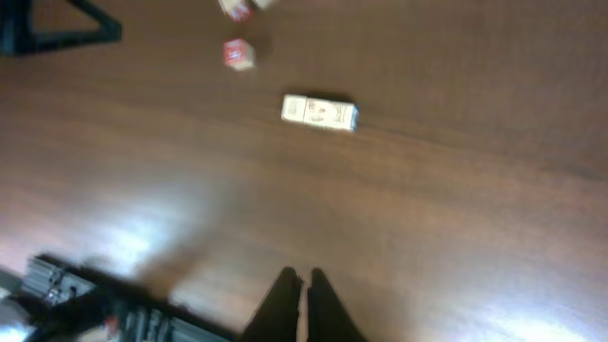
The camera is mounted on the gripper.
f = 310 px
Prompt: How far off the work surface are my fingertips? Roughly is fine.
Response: The tips are 317 millimetres up.

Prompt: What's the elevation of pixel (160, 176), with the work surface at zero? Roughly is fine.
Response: It's 0 millimetres up.

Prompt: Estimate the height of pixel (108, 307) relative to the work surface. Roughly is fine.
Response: Its height is 28 millimetres.

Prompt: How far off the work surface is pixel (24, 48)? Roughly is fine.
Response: Its height is 266 millimetres.

